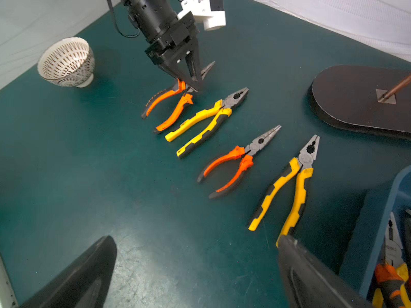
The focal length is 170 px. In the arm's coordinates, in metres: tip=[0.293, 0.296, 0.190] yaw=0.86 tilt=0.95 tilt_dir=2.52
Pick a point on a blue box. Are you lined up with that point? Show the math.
Blue box: at (380, 212)
Where the gripper would land if lowered straight down: (208, 248)
Offset right in the picture: about 0.197 m
Offset up in the picture: about 0.035 m
Picture right, in the arm's axes = (cos(yaw), sin(yaw)) = (cos(0.86), sin(0.86)) = (0.652, 0.758)
Picture up, in the arm's axes = (-sin(yaw), cos(yaw)) = (-0.758, 0.652)
Move = offset right * picture right + offset up * picture up = 0.197 * (0.652, 0.758) + 0.035 * (-0.758, 0.652) = (0.102, 0.172) m
Goal = tip + move = (0.293, 0.296) + (0.102, 0.172) = (0.395, 0.468) m
Length of the move = sqrt(0.102^2 + 0.172^2) = 0.200 m
Lined up (within 0.02 m)? 0.200 >= 0.02, so no
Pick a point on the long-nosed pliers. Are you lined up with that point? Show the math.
Long-nosed pliers: at (246, 163)
Where the gripper would land if lowered straight down: (208, 248)
Offset right in the picture: about 0.067 m
Offset up in the picture: about 0.116 m
Picture right, in the arm's axes = (cos(yaw), sin(yaw)) = (cos(0.86), sin(0.86)) = (0.652, 0.758)
Picture up, in the arm's axes = (-sin(yaw), cos(yaw)) = (-0.758, 0.652)
Move = offset right * picture right + offset up * picture up = 0.067 * (0.652, 0.758) + 0.116 * (-0.758, 0.652) = (-0.044, 0.126) m
Goal = tip + move = (0.293, 0.296) + (-0.044, 0.126) = (0.249, 0.422) m
Length of the move = sqrt((-0.044)^2 + 0.126^2) = 0.133 m
Lined up (within 0.02 m)? 0.133 >= 0.02, so no
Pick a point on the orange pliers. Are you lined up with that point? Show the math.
Orange pliers: at (180, 111)
Where the gripper would land if lowered straight down: (208, 248)
Offset right in the picture: about -0.047 m
Offset up in the picture: about 0.223 m
Picture right, in the arm's axes = (cos(yaw), sin(yaw)) = (cos(0.86), sin(0.86)) = (0.652, 0.758)
Picture up, in the arm's axes = (-sin(yaw), cos(yaw)) = (-0.758, 0.652)
Move = offset right * picture right + offset up * picture up = -0.047 * (0.652, 0.758) + 0.223 * (-0.758, 0.652) = (-0.200, 0.110) m
Goal = tip + move = (0.293, 0.296) + (-0.200, 0.110) = (0.093, 0.406) m
Length of the move = sqrt((-0.200)^2 + 0.110^2) = 0.228 m
Lined up (within 0.02 m)? 0.228 >= 0.02, so no
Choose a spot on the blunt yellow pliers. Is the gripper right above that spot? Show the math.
Blunt yellow pliers: at (195, 119)
Where the gripper would land if lowered straight down: (208, 248)
Offset right in the picture: about -0.017 m
Offset up in the picture: about 0.204 m
Picture right, in the arm's axes = (cos(yaw), sin(yaw)) = (cos(0.86), sin(0.86)) = (0.652, 0.758)
Picture up, in the arm's axes = (-sin(yaw), cos(yaw)) = (-0.758, 0.652)
Move = offset right * picture right + offset up * picture up = -0.017 * (0.652, 0.758) + 0.204 * (-0.758, 0.652) = (-0.166, 0.120) m
Goal = tip + move = (0.293, 0.296) + (-0.166, 0.120) = (0.127, 0.416) m
Length of the move = sqrt((-0.166)^2 + 0.120^2) = 0.205 m
Lined up (within 0.02 m)? 0.205 >= 0.02, so no
